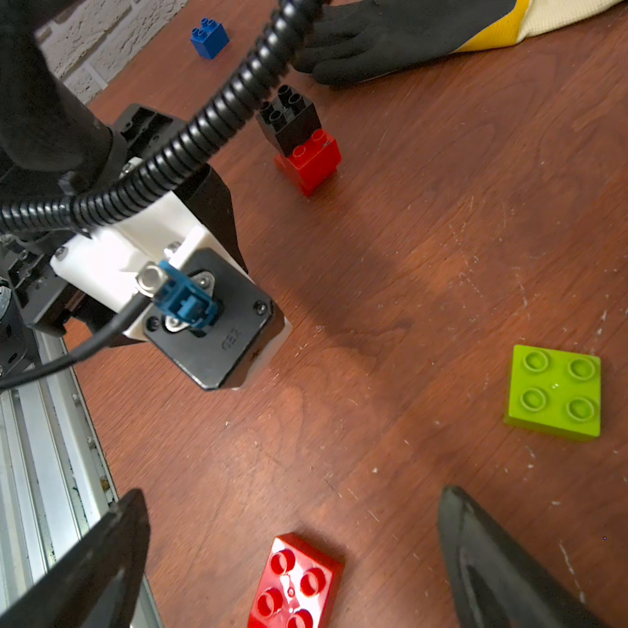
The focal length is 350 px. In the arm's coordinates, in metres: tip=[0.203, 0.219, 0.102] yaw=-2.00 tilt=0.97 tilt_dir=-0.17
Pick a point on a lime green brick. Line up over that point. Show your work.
Lime green brick: pixel (556, 378)
Where the gripper would land: (365, 503)
Offset right in the picture ≈ 0.089 m
Offset up in the picture ≈ 0.046 m
Picture right, in the arm's axes = (cos(yaw), sin(yaw)) = (cos(-2.00), sin(-2.00)) = (-0.416, -0.909)
Picture up, in the arm's axes = (-sin(yaw), cos(yaw)) = (0.909, -0.416)
Move = offset right × picture right + offset up × picture up = 0.089 × (-0.416, -0.909) + 0.046 × (0.909, -0.416) = (0.005, -0.100) m
Target = tip + move = (0.203, 0.219) + (0.005, -0.100) = (0.208, 0.119) m
Distance to move = √(0.005² + (-0.100)²) = 0.100 m
Lined up already (within 0.02 m)? 0.100 ≥ 0.02, so no
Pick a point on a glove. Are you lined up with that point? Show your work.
Glove: pixel (374, 37)
Where the gripper would land: (365, 503)
Offset right in the picture ≈ 0.036 m
Offset up in the picture ≈ 0.303 m
Picture right, in the arm's axes = (cos(yaw), sin(yaw)) = (cos(-2.00), sin(-2.00)) = (-0.416, -0.909)
Picture up, in the arm's axes = (-sin(yaw), cos(yaw)) = (0.909, -0.416)
Move = offset right × picture right + offset up × picture up = 0.036 × (-0.416, -0.909) + 0.303 × (0.909, -0.416) = (0.260, -0.159) m
Target = tip + move = (0.203, 0.219) + (0.260, -0.159) = (0.463, 0.060) m
Distance to move = √(0.260² + (-0.159)²) = 0.305 m
Lined up (within 0.02 m)? 0.305 ≥ 0.02, so no
